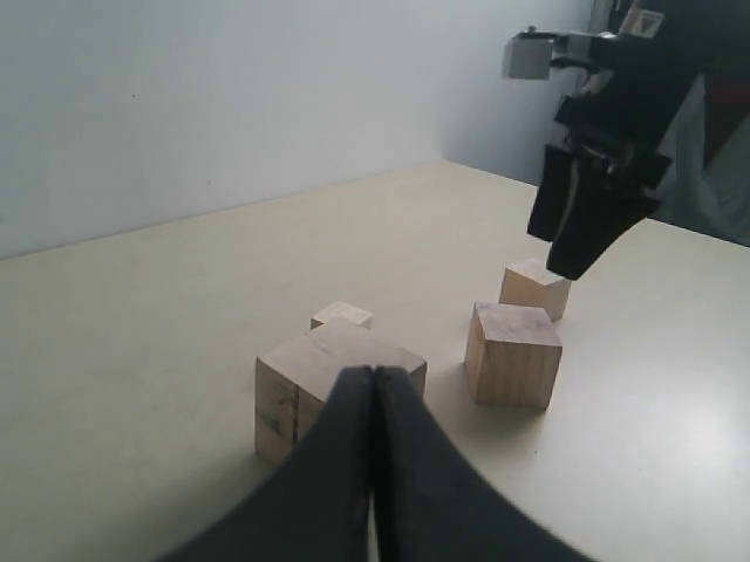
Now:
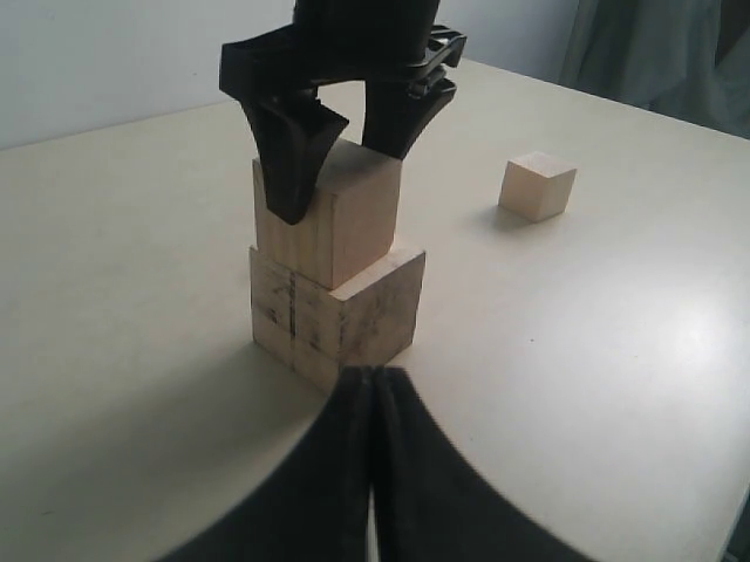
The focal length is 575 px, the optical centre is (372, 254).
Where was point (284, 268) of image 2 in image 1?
[288, 381]
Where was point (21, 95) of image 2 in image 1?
[44, 204]
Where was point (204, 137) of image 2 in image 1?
[214, 242]
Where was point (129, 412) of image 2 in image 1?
[129, 529]
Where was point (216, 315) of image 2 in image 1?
[219, 424]
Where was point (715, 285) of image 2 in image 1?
[714, 394]
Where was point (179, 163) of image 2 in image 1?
[190, 268]
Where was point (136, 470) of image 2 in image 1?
out of view
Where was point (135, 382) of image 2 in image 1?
[136, 496]
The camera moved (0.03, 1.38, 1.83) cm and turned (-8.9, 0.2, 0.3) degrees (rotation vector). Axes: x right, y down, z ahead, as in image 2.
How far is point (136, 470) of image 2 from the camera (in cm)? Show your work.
Match in image 1: out of view, so can't triangulate
Depth by eye ~ 31.3 cm
